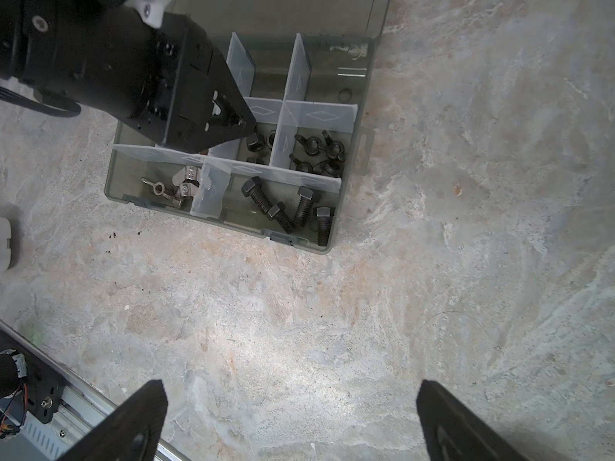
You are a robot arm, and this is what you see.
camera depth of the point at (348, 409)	27.7 centimeters
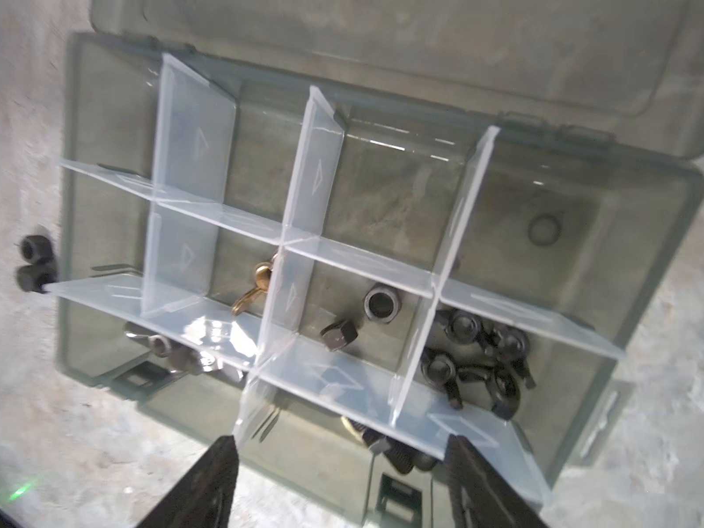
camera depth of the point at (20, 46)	22.9 centimeters
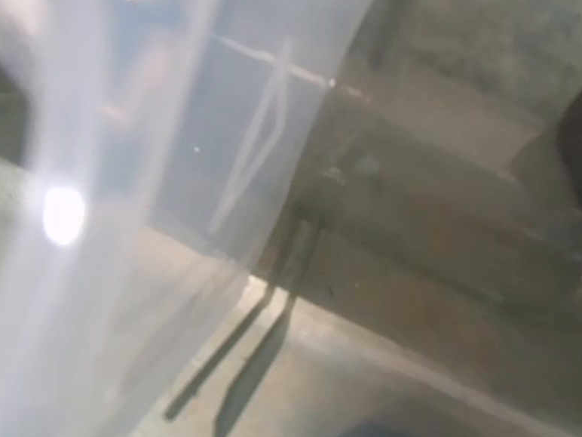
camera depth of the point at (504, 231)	7.0 centimeters
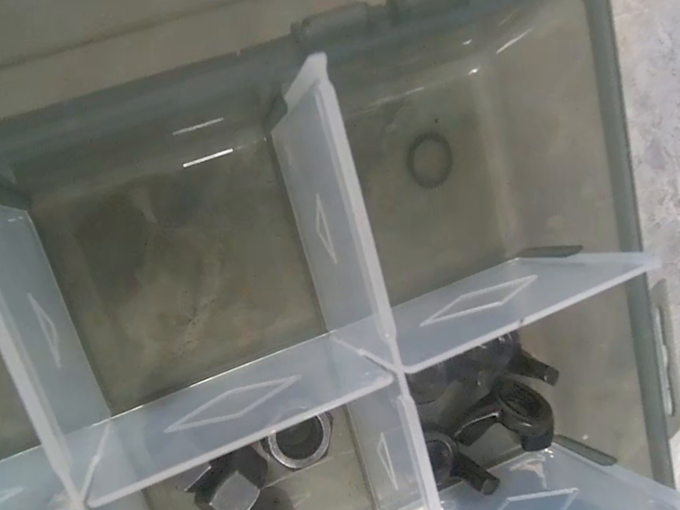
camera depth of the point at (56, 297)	13.6 centimeters
